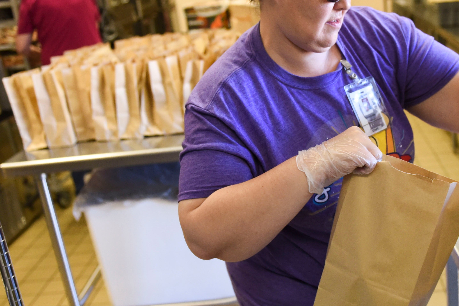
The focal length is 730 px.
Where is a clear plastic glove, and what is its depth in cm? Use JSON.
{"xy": [337, 158], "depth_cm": 121.1}
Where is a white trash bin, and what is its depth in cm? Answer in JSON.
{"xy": [146, 238], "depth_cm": 269.2}
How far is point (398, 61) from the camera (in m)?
1.528
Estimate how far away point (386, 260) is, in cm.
119.2
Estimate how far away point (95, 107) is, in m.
2.631
